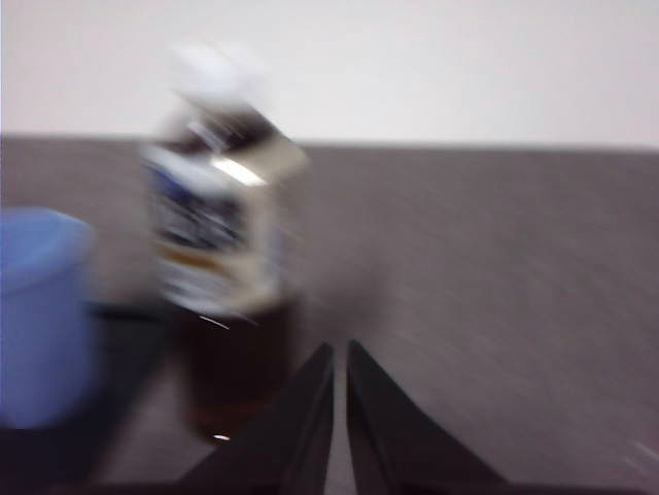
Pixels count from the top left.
Distance of the blue cup seen at (41, 310) relative to the dark bottle seen at (224, 270)?
a) 4.1 inches
b) 1.9 inches
a) 4.1 inches
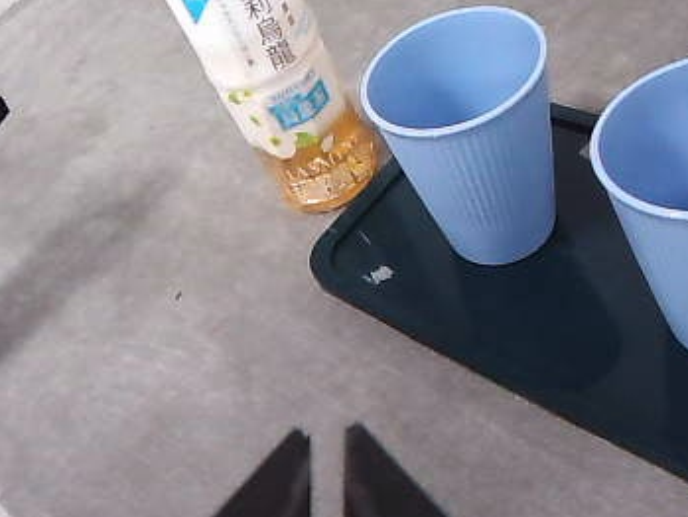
Distance of the tray seen at (564, 346) relative to the cups seen at (466, 127)?
a) 2.1 inches
b) 3.1 inches
c) 4.4 inches
c) 4.4 inches
